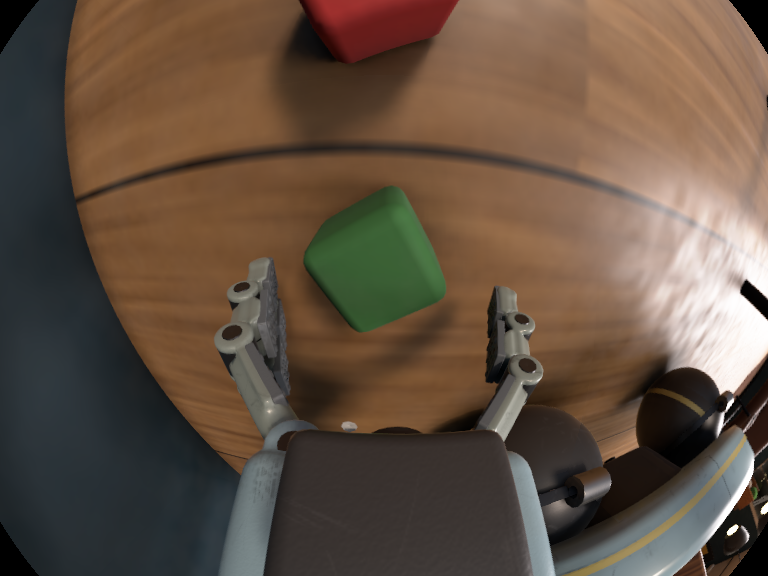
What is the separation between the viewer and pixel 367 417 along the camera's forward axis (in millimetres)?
279

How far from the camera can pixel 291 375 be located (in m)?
0.241

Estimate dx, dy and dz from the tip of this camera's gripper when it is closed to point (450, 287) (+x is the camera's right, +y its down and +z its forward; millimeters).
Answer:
(46, -5, 41)

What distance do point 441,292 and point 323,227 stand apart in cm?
6.9

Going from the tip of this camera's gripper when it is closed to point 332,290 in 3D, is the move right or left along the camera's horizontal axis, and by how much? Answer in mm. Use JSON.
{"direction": "left", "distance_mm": 25}

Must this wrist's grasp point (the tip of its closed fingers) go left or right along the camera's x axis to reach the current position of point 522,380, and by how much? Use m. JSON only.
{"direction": "right", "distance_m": 0.049}

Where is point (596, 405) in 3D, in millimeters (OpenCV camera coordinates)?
(329, 182, 301)

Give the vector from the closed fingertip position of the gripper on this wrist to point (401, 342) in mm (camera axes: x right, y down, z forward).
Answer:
(13, 40, 70)

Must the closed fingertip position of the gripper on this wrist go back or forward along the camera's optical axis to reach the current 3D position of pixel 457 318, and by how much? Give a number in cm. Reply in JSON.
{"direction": "forward", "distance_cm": 5.6}

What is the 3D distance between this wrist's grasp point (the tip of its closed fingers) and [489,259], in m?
0.080

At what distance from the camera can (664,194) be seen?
13.5 centimetres

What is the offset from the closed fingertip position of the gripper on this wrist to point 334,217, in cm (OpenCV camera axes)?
(-2.8, -4.3, -0.1)

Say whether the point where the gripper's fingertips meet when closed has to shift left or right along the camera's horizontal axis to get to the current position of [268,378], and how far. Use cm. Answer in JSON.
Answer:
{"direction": "left", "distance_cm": 3.4}

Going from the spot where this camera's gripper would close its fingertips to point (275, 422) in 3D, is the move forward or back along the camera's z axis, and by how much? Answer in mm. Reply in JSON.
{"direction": "back", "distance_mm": 84}

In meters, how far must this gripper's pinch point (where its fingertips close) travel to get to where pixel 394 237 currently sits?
0.044

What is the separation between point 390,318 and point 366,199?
6.4 cm

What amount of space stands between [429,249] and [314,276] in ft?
0.176

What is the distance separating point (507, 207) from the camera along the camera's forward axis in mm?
155

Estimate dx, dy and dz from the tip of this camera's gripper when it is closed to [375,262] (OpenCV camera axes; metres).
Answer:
(-0.005, -0.015, -0.030)

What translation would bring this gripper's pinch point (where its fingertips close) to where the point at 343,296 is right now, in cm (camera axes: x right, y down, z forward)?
(-2.0, 0.0, -2.1)
